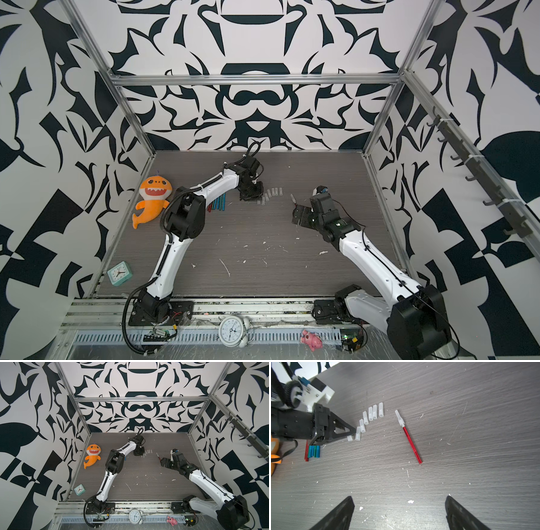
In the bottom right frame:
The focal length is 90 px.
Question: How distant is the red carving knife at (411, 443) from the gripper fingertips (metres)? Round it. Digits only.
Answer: 0.15

